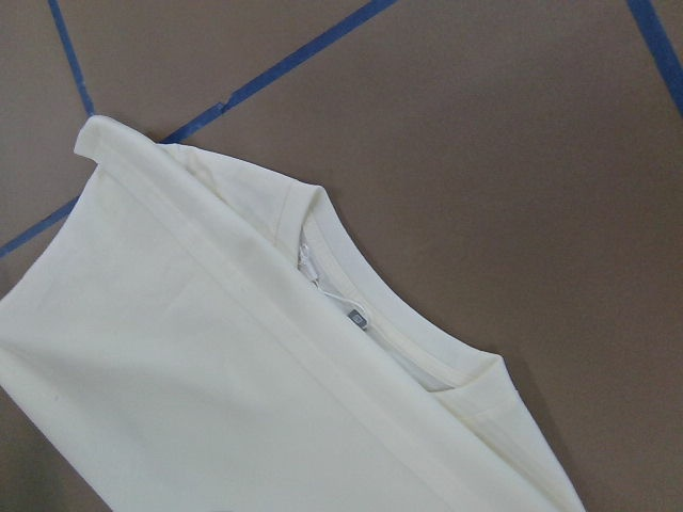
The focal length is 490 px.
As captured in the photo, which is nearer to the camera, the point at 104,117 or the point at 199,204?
the point at 199,204

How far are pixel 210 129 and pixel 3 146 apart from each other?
252 mm

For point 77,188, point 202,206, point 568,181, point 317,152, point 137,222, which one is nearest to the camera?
point 568,181

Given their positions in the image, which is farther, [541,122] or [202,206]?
[202,206]

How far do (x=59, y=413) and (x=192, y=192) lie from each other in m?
0.249

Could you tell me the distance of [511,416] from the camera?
0.982ft

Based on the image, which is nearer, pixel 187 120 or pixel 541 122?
pixel 541 122

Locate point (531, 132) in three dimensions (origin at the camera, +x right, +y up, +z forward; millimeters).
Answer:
(112, 72, 291)

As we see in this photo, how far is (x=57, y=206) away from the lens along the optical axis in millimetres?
455

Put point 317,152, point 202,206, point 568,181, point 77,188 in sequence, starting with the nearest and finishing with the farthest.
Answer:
1. point 568,181
2. point 317,152
3. point 202,206
4. point 77,188

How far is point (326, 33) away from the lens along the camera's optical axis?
34.0 cm

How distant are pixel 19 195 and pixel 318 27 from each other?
0.339m

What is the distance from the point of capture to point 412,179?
0.320 m

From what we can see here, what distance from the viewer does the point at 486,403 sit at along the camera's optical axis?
30.4cm

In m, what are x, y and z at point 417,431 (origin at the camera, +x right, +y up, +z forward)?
(0.048, -0.113, 0.315)

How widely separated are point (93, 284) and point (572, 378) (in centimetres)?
38.0

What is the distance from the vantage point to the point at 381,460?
0.328m

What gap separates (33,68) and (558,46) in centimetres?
45.6

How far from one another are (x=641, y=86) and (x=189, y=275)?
1.069 ft

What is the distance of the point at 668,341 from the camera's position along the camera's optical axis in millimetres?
267

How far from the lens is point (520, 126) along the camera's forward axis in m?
0.294

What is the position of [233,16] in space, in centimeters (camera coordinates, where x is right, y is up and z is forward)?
(-8.3, 17.9, 37.1)

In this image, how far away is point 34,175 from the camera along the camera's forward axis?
46.5cm
